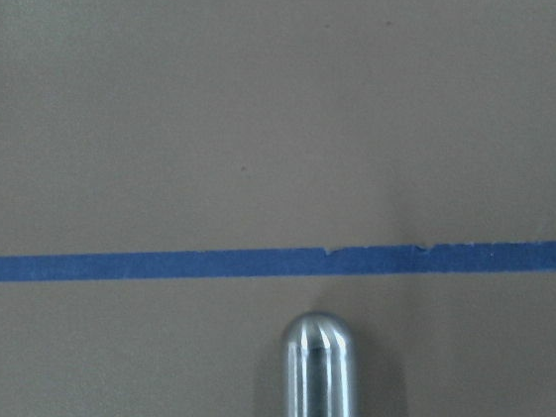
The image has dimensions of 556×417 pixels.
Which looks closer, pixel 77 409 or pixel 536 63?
pixel 536 63

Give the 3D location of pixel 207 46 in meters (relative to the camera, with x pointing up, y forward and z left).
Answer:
(0.059, 0.171, 0.026)

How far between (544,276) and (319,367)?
7.9 cm

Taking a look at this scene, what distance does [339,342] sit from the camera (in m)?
0.15

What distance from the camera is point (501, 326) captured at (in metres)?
0.15

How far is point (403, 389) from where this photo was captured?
154mm

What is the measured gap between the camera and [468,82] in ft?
0.51

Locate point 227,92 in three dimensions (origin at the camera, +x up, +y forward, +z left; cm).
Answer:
(4.2, 16.9, 1.8)

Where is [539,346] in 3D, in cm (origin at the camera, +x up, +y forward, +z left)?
(-4.5, 14.8, -8.6)

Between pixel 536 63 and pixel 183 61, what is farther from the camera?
pixel 183 61

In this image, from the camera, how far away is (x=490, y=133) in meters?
0.15

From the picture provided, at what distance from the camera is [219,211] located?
16.8 cm

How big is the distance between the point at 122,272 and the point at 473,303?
4.95 inches

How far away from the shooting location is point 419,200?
156 millimetres

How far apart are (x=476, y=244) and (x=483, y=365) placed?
41 millimetres

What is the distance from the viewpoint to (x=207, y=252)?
0.552 ft

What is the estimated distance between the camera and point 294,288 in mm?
162

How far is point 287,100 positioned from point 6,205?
0.12 metres

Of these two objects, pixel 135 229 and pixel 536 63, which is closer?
pixel 536 63

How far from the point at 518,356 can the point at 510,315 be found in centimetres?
1.4

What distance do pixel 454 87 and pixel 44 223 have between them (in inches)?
6.25
